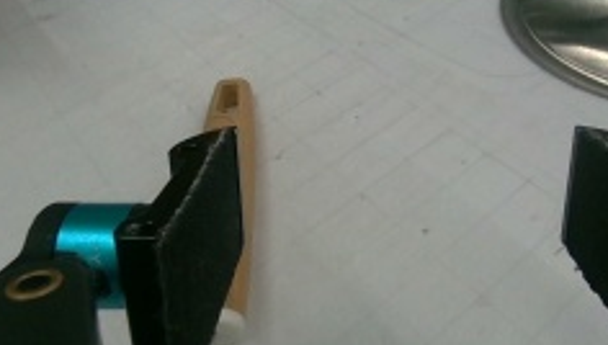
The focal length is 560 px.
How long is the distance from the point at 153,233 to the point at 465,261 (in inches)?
5.36

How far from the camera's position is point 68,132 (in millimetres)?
263

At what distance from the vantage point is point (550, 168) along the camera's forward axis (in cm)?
20.2

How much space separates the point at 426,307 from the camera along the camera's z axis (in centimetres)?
17.4

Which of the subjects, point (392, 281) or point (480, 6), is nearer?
point (392, 281)

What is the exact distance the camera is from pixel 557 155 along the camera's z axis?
0.205 meters

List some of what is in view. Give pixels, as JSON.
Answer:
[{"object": "wooden handle", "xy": [248, 163]}]

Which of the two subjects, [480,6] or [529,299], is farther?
[480,6]

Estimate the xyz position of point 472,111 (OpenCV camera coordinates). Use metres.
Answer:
(0.071, -0.025, 0.228)

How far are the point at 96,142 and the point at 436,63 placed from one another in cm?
15.7

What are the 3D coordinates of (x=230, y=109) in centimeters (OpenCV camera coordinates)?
(-3.1, -2.8, 24.5)

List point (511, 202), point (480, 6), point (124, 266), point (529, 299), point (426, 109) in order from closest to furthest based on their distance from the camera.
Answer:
1. point (124, 266)
2. point (529, 299)
3. point (511, 202)
4. point (426, 109)
5. point (480, 6)

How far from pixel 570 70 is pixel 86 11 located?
271 mm

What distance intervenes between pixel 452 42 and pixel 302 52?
0.239ft

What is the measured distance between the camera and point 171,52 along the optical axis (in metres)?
0.293

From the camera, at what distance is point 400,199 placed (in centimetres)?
20.5

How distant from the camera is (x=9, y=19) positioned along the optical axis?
1.133 feet

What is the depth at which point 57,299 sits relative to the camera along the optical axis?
0.210 feet
